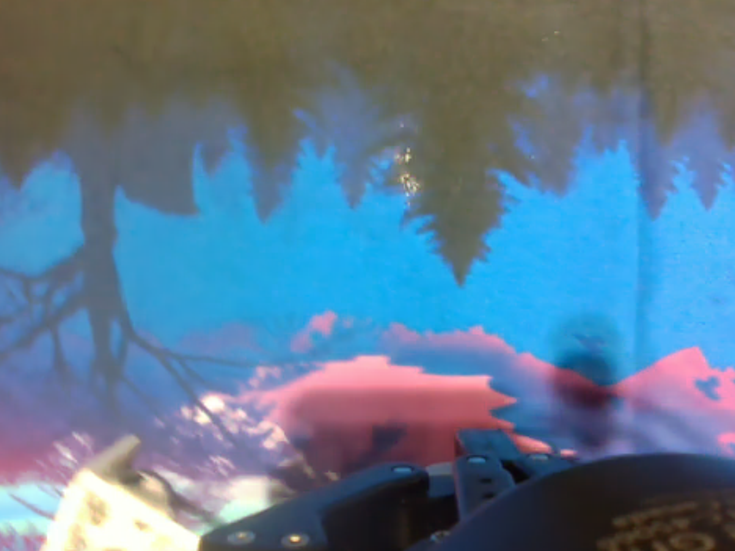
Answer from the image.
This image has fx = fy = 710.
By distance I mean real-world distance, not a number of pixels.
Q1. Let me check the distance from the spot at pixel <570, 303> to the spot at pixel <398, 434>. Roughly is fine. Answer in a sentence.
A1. Taking depth into account, the spot at pixel <570, 303> and the spot at pixel <398, 434> are 10 centimetres apart.

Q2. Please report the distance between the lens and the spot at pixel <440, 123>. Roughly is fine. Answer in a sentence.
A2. In this image, the depth of the spot at pixel <440, 123> is roughly 31 centimetres.

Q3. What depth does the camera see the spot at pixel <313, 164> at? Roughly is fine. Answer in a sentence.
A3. In this image, the depth of the spot at pixel <313, 164> is roughly 31 centimetres.

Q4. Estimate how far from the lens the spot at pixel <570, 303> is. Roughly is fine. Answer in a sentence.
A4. The spot at pixel <570, 303> lies at roughly 31 centimetres from the camera.

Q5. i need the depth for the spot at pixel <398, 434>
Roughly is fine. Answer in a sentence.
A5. The camera sees the spot at pixel <398, 434> at a depth of 31 centimetres.

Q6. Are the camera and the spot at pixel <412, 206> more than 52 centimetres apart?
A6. Nope.

